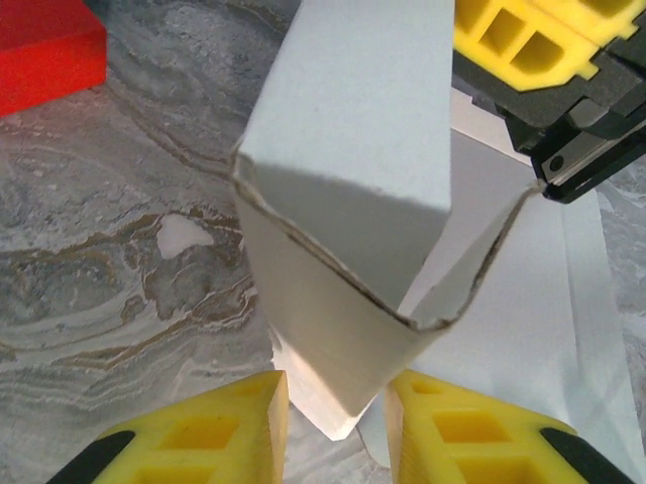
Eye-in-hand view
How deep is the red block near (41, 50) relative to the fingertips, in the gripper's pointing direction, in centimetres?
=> 7.9
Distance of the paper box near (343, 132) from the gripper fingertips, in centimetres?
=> 6.4
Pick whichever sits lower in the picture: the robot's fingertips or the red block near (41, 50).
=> the robot's fingertips
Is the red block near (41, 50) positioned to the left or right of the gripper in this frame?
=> left
